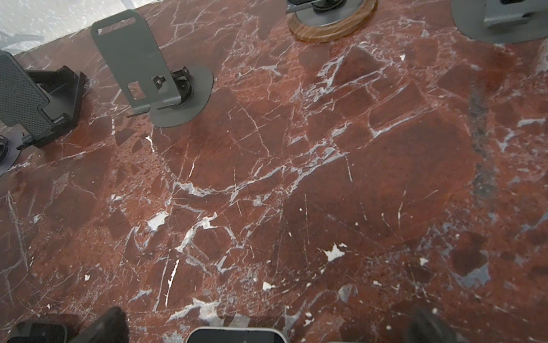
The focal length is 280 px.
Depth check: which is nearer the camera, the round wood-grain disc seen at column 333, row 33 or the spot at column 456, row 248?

The spot at column 456, row 248.

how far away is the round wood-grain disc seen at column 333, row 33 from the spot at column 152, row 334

That's roughly 0.289 metres.

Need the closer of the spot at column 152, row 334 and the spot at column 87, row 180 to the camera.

The spot at column 152, row 334 is closer to the camera.

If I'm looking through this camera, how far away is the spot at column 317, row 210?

Close to 0.208 metres.

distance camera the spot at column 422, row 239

Looks like 0.178 metres.

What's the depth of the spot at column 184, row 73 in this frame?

I'd say 0.299 metres.

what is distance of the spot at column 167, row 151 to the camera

0.288 metres, roughly.

